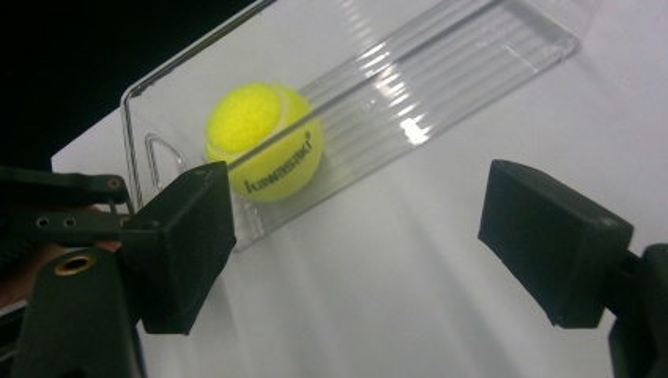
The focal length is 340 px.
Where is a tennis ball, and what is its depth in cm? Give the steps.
Location: (260, 107)
Endpoints: (229, 94), (302, 187)
Size in pixels = √((302 - 229)² + (187 - 94)²) = 118 px
True size ≈ 6.5 cm
Depth = focal length · true size / size in pixels = 340 · 6.5 / 118 = 18.7 cm
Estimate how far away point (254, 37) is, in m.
0.314
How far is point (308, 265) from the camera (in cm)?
20.5
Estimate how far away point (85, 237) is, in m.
0.168
